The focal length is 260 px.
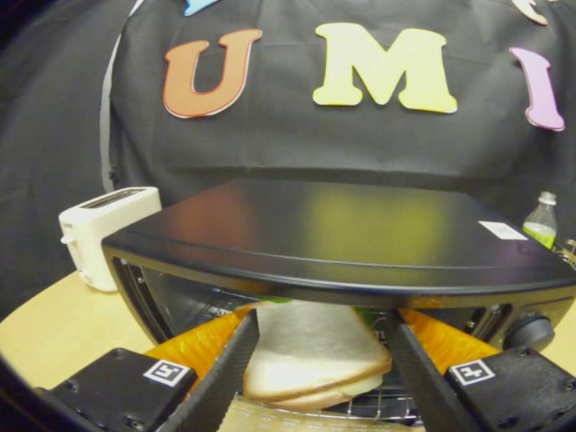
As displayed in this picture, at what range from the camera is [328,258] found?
0.402 ft

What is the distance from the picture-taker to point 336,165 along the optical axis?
0.534 meters

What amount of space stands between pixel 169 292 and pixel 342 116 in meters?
0.500

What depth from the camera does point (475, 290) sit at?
3.35 inches

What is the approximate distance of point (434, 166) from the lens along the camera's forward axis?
0.480m

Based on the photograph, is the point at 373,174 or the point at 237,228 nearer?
the point at 237,228

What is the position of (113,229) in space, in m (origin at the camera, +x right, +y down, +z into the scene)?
(-0.292, 0.023, 0.351)

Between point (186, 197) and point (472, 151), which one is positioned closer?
point (472, 151)

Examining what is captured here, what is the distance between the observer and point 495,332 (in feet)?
0.324

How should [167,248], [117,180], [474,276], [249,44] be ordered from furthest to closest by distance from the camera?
[117,180] → [249,44] → [167,248] → [474,276]

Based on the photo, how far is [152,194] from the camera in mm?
448

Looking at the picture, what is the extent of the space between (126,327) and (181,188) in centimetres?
45.2

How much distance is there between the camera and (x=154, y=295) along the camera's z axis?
0.593 feet

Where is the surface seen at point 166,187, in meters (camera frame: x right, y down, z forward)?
(-0.343, -0.092, 0.654)

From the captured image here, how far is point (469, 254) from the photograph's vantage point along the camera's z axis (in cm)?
11.4

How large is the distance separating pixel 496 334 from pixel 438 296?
0.241 ft

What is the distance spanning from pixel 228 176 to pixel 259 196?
390 millimetres

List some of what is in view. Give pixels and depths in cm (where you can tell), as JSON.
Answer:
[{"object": "black metal toaster oven", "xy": [349, 240], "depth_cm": 14.2}, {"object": "wire rack", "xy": [388, 403]}, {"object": "white slot toaster", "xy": [102, 228]}]
